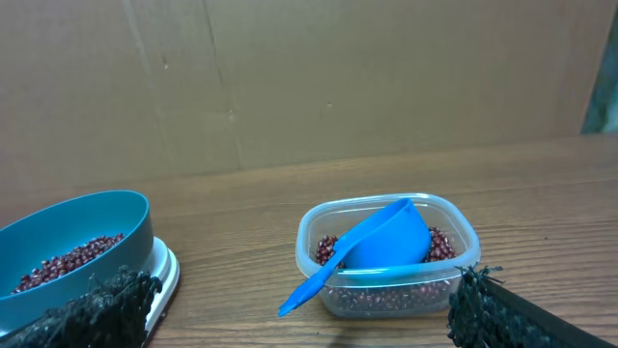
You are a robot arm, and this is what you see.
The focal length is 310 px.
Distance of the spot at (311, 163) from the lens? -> ~630 mm.
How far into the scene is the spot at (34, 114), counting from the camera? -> ~623 mm.
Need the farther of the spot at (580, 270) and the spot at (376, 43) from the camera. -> The spot at (376, 43).
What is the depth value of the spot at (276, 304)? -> ~321 mm.
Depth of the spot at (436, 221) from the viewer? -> ~328 mm.
